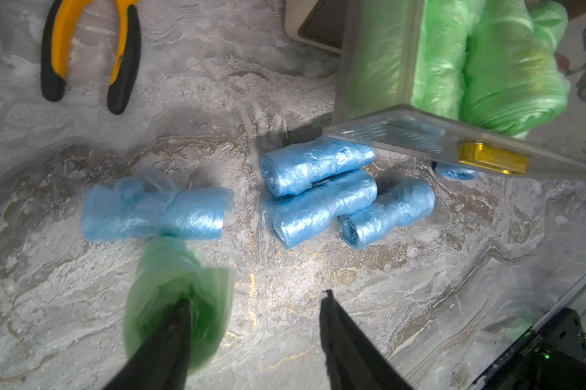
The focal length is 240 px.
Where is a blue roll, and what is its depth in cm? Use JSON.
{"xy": [300, 165], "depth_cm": 20.1}
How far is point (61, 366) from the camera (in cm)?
18.1
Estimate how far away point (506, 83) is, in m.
0.126
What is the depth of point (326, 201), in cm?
20.7
